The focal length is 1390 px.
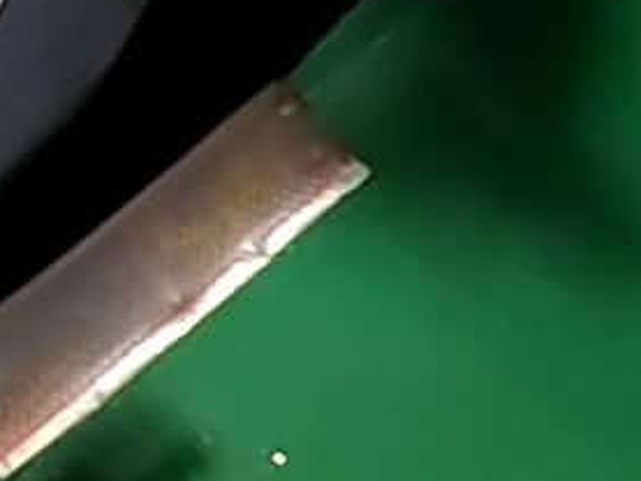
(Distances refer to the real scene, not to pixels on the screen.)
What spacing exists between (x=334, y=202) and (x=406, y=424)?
2.29 inches

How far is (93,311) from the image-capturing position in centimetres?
34.7

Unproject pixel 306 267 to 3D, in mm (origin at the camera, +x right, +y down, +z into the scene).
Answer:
(-3, 7, 352)

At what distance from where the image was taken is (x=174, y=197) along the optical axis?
0.352m

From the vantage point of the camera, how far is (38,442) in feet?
1.123

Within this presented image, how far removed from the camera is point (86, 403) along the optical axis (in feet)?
1.130

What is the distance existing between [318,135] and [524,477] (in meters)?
0.099

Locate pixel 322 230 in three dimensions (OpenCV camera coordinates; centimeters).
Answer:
(0.1, -0.3, 35.2)

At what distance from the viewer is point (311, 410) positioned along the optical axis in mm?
346

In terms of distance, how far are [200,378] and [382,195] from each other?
65 millimetres

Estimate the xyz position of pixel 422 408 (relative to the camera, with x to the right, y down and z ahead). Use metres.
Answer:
(0.025, 0.041, 0.343)

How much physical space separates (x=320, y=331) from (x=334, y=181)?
38 mm

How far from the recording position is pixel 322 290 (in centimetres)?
35.1

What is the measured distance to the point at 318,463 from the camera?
1.127 ft

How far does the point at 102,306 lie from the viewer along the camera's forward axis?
0.347 metres

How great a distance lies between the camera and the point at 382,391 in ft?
1.133

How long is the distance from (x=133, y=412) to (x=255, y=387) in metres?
0.031
